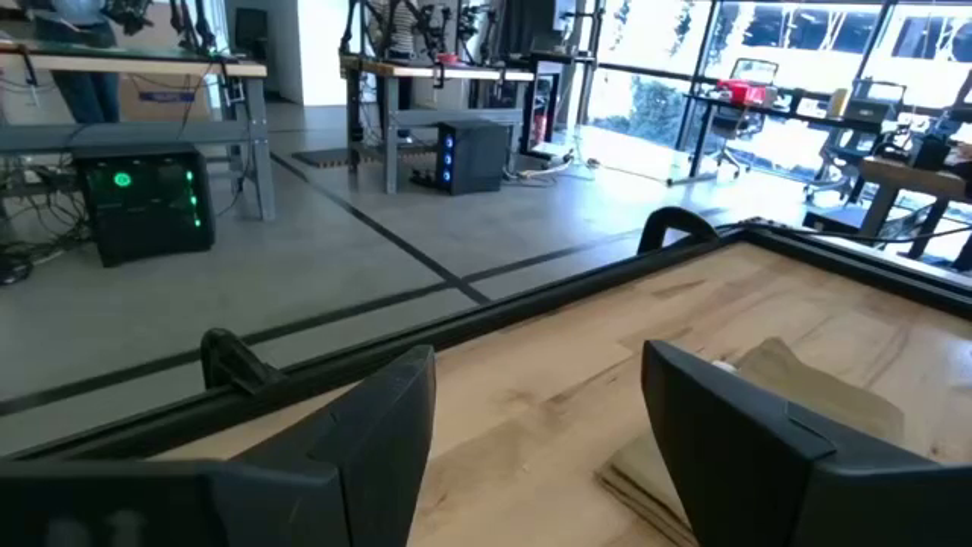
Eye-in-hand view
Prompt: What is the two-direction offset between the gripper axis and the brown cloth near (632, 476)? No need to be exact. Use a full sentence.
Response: The in-plane displacement from the gripper axis to the brown cloth near (632, 476) amounts to 7cm to the right and 16cm down.

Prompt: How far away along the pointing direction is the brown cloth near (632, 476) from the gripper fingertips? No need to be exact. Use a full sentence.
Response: The gripper's remaining advance to be level with the brown cloth near (632, 476) is 14cm.

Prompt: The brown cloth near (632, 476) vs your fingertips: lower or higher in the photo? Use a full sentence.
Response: The brown cloth near (632, 476) is lower in the photo.

